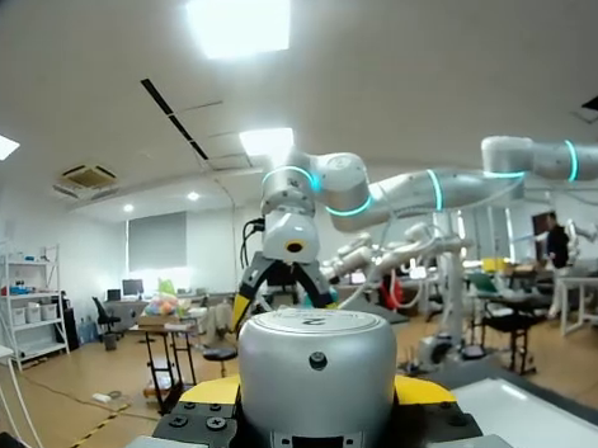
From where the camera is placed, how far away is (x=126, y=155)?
2.78m

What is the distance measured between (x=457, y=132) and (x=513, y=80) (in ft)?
4.05

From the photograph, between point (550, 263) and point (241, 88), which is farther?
point (550, 263)

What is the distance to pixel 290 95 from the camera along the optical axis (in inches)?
91.76

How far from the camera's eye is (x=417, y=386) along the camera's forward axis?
77 mm

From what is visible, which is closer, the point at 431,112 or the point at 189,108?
the point at 189,108

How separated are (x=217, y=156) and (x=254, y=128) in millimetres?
807

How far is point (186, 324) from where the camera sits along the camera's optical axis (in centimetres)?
166.0

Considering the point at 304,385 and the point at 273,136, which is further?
the point at 273,136

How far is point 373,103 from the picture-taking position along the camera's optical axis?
2482 millimetres

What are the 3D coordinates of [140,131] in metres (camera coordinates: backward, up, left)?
(-2.392, 1.039, 1.688)

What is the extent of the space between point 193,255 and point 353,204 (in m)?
4.55

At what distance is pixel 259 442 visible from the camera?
0.06 m

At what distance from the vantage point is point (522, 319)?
165.6cm

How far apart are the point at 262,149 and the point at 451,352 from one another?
3.02 m

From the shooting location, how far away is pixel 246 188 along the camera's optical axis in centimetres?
444.5

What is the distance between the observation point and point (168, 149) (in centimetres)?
294.4

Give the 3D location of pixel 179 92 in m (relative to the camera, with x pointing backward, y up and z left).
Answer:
(-1.984, 1.179, 1.045)

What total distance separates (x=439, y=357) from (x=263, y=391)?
2.40 meters

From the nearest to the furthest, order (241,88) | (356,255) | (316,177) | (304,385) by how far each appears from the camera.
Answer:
(304,385)
(316,177)
(356,255)
(241,88)

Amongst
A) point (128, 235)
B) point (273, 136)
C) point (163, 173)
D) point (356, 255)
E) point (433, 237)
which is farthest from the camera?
point (128, 235)

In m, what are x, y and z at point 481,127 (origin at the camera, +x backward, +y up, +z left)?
(-2.676, 1.324, -2.239)

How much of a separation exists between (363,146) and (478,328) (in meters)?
2.71
